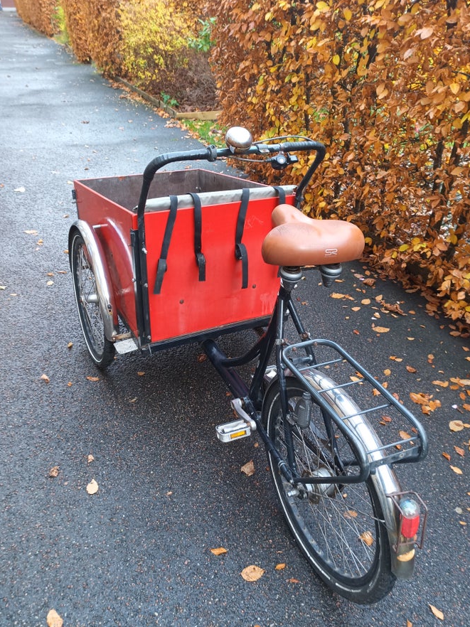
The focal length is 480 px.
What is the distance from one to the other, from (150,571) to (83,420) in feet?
3.62

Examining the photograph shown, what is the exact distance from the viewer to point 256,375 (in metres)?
2.37

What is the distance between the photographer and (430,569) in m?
2.18

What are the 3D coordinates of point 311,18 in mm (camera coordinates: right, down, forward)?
(662, -2563, 4223)

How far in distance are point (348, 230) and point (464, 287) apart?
2211 millimetres

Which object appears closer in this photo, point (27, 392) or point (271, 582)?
point (271, 582)

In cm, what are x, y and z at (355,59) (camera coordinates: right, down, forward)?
(110, -233, 445)

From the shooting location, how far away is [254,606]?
200cm

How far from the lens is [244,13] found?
525 cm

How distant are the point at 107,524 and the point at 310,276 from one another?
10.5 ft

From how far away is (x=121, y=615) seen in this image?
196cm

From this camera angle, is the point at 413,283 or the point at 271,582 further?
the point at 413,283

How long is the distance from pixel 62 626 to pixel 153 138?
8.77 meters

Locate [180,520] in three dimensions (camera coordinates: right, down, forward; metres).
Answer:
(-0.27, 1.02, 2.36)

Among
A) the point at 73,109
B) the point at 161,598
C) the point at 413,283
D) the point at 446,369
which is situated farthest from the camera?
the point at 73,109

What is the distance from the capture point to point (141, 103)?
39.9 feet

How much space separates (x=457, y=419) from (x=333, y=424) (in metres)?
1.44

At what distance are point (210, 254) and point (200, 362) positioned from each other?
1165mm

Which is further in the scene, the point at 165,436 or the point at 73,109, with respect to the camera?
the point at 73,109

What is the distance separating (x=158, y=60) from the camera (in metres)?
11.0

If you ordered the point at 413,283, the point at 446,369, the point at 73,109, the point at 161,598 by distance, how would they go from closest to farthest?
the point at 161,598 → the point at 446,369 → the point at 413,283 → the point at 73,109

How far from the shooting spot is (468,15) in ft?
9.99

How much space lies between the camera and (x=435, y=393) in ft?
10.7
